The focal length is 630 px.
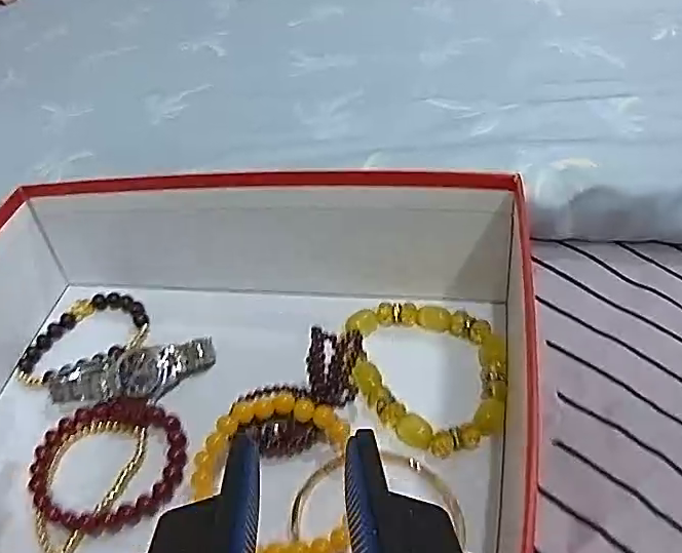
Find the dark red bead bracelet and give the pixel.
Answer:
(111, 467)

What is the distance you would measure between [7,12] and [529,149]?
2.224 feet

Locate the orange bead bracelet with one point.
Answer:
(239,431)

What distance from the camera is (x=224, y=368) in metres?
0.26

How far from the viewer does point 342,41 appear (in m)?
0.42

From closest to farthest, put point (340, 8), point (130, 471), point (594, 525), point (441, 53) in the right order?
point (594, 525) → point (130, 471) → point (441, 53) → point (340, 8)

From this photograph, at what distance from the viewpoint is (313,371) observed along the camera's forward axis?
241mm

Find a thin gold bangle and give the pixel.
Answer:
[399,482]

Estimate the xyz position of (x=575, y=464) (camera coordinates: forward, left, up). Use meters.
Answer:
(0.209, -0.084, -0.066)

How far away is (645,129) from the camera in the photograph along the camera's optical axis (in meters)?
0.30

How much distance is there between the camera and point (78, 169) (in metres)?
0.34

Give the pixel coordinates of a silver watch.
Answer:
[137, 369]

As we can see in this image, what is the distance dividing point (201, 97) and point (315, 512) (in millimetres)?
271

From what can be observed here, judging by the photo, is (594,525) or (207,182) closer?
(594,525)

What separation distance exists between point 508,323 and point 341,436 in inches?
3.34

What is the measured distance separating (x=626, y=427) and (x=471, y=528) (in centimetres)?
7.1

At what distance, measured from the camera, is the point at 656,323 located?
25.0 cm

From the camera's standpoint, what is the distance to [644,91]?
0.34 meters

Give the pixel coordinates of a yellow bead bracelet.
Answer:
[429,374]

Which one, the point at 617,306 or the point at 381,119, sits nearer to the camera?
the point at 617,306

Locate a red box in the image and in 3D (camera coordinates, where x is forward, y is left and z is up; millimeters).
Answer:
(523,386), at (176, -53, -31)

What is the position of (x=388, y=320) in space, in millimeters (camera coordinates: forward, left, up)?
(269, -20, -19)

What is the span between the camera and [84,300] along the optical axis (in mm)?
300
